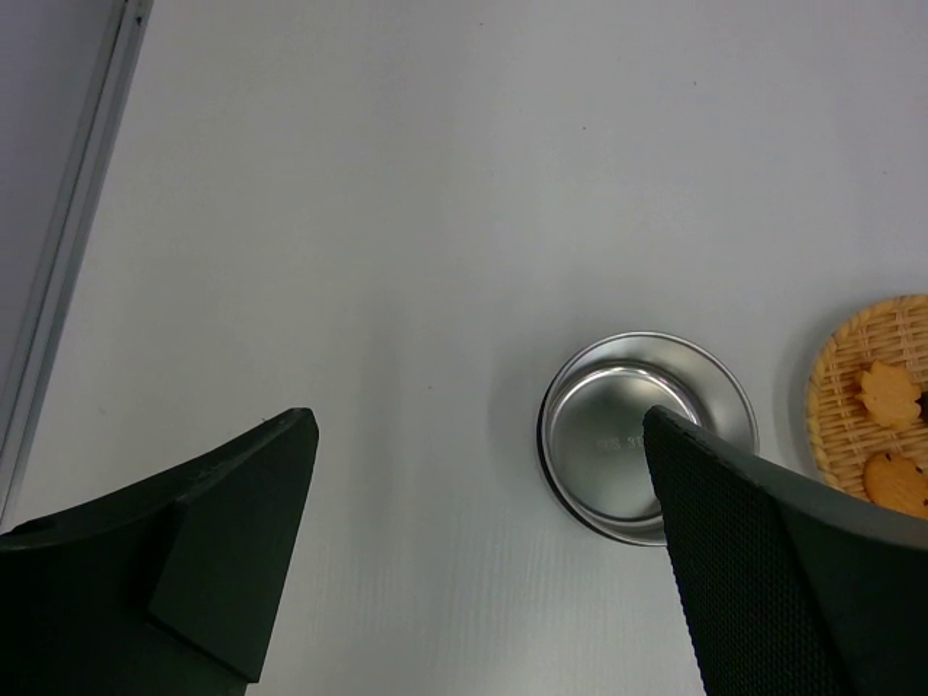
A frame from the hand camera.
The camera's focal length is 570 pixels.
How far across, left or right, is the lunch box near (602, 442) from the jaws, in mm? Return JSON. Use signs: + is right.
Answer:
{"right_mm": 82}
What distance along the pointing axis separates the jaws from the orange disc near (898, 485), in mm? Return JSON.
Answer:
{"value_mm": 76}
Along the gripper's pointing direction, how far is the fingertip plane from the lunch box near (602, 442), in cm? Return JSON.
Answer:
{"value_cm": 10.8}
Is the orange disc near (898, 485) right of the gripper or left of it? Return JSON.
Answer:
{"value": "right"}
